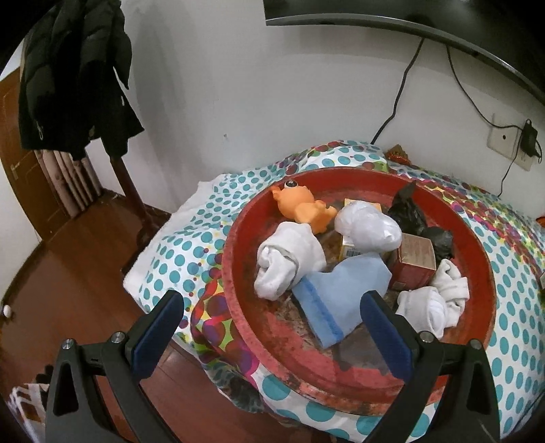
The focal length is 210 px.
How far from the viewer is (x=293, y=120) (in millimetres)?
486

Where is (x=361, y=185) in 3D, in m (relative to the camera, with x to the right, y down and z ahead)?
(0.148, -0.075, 0.317)

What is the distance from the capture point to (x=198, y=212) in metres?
0.569

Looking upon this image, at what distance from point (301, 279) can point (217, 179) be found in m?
0.589

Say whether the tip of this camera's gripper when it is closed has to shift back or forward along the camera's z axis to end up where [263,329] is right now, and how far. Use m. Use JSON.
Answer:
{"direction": "forward", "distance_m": 0.046}

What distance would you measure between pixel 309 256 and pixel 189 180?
32.44 inches

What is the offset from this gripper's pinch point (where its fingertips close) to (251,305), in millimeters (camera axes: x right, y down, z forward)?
(-19, 37, 63)

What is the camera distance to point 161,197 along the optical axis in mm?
1108

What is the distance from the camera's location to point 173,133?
717 mm

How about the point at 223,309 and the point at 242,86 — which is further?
the point at 242,86

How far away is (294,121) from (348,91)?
0.541 feet

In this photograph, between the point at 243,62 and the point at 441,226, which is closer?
the point at 441,226

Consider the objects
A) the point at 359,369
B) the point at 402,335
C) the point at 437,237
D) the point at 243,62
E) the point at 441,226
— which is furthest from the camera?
the point at 243,62

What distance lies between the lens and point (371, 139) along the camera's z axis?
42.2cm

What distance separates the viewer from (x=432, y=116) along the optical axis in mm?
303

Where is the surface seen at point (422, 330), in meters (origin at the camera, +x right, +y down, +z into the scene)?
(0.121, 0.079, 0.122)

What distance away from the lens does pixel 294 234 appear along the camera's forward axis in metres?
0.197

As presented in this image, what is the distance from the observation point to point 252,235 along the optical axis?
25.6cm

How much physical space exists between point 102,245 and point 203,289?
1401 mm

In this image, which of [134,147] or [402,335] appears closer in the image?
[402,335]

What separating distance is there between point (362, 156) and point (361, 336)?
336mm

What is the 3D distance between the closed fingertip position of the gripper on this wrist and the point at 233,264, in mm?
71

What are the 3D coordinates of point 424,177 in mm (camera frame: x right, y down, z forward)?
(327, -115, 351)

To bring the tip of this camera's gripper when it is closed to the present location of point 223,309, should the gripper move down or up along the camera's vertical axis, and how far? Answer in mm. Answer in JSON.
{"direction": "down", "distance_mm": 43}

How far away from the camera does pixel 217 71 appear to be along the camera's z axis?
1.526ft

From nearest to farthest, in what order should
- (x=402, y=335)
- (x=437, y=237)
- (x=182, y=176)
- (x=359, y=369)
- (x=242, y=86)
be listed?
(x=402, y=335) < (x=359, y=369) < (x=437, y=237) < (x=242, y=86) < (x=182, y=176)

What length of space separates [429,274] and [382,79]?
0.406 m
